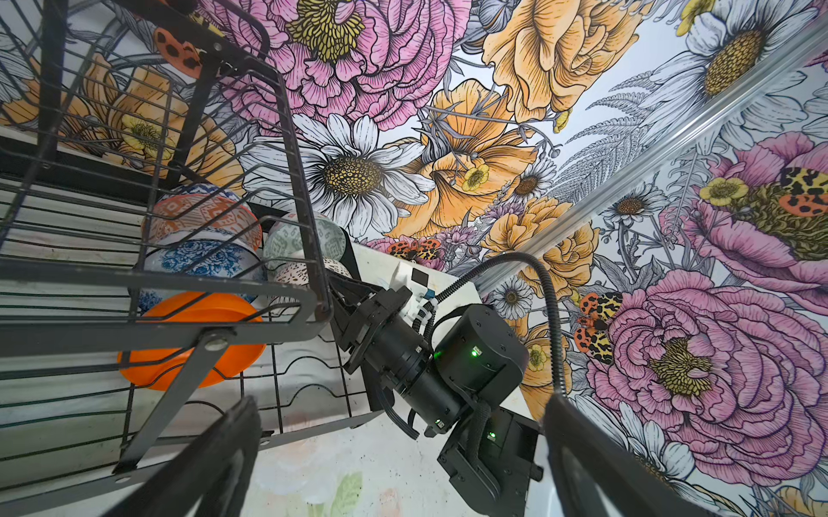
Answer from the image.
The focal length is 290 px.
Suppose you trimmed away the left half of the picture. Would most of the plain orange bowl at (237,361) remain? Answer in JSON.
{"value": "no"}

Would turning the camera right reduce the error in centring the dish rack at (90,431)? Answer in JSON.
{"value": "no"}

